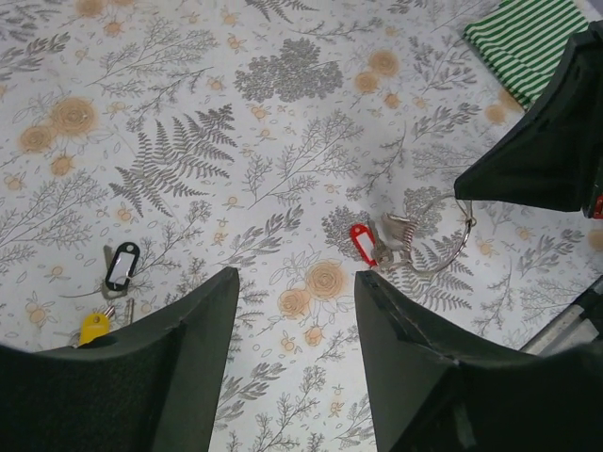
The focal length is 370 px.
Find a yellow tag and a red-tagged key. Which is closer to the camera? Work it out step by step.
Yellow tag: at (95, 325), depth ≈ 32.8 cm
Red-tagged key: at (361, 234), depth ≈ 39.5 cm
Compare the depths: 32.8 < 39.5
Answer: yellow tag
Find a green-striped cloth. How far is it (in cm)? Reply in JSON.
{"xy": [520, 40], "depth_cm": 49.7}
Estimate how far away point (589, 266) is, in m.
0.438
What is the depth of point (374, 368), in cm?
11.6
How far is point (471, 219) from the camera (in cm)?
42.4
